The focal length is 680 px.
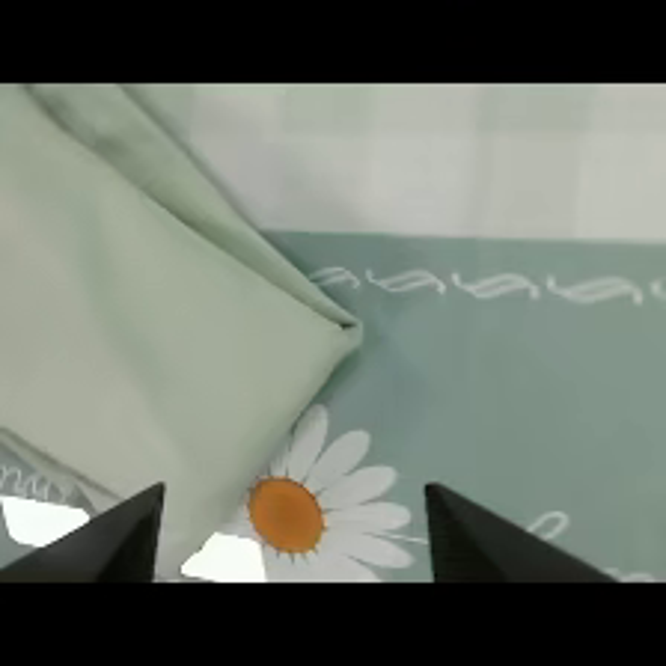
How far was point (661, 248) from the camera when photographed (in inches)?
9.78

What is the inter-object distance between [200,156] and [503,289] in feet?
0.480

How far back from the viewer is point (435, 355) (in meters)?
0.290

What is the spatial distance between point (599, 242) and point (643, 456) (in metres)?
0.085

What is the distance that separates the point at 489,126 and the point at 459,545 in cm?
16.9

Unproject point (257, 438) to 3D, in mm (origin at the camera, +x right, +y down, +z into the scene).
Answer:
(-16, 33, 332)

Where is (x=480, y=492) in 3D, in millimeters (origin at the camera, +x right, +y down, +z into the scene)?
(84, 53, 298)

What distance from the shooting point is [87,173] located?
0.324 metres

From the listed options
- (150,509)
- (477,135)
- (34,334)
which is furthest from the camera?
(34,334)

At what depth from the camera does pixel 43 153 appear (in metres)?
0.329

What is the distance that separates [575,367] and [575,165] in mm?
77

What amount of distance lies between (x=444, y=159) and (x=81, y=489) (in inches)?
10.54

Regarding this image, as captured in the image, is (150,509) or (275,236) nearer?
(150,509)

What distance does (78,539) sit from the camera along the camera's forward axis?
5.96 inches

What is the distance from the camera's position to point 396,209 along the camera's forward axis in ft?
0.926

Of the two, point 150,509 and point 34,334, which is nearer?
point 150,509

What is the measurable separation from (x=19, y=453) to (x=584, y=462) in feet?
1.008

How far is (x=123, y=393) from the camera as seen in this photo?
355mm

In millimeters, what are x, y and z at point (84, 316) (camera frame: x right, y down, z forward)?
(-105, -27, 349)

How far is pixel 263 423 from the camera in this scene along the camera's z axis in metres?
0.328

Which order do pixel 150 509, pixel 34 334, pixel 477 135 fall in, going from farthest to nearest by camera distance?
pixel 34 334
pixel 477 135
pixel 150 509

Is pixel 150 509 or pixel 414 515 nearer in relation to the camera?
pixel 150 509

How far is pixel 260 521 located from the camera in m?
0.353
